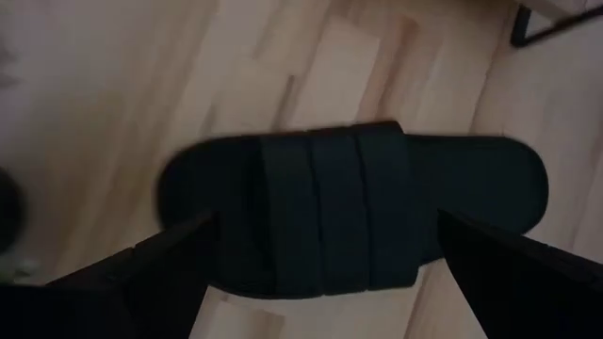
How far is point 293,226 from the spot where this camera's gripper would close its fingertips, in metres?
0.062

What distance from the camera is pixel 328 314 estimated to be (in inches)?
8.62

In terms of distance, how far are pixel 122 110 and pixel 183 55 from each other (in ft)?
0.168

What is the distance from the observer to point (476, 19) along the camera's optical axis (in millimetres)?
249

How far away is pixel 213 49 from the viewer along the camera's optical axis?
200 millimetres

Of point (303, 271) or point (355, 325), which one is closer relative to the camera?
point (303, 271)

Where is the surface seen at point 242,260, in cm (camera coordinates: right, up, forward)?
(-3.6, -5.2, 18.2)

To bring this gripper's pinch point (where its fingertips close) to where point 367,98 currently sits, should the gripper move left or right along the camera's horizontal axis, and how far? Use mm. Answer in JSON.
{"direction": "right", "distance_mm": 38}

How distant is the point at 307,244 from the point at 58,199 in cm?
14.9

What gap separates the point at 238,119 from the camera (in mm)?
204

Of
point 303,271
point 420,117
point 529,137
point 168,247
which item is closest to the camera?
point 168,247

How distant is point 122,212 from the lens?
0.187 metres

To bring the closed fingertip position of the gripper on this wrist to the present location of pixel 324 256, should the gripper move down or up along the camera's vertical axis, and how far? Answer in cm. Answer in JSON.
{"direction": "down", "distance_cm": 2.8}

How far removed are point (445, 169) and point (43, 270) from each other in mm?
260

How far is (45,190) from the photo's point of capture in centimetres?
17.6

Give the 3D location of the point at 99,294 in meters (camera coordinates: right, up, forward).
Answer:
(-0.035, -0.021, 0.052)

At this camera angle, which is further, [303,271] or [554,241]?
[554,241]

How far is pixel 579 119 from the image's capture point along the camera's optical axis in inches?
11.06

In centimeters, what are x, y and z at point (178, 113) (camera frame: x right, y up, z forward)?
(-8.0, 3.8, 19.4)

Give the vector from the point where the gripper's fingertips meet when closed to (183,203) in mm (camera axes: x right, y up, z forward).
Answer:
(-82, 0, 72)

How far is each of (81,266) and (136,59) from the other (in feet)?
0.428

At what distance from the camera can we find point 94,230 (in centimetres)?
18.3

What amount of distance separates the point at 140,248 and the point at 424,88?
22.9 cm

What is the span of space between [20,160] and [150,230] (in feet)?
0.267

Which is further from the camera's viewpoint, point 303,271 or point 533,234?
point 533,234

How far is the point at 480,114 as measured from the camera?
0.252 m

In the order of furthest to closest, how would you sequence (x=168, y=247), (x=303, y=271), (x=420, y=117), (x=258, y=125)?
(x=420, y=117), (x=258, y=125), (x=303, y=271), (x=168, y=247)
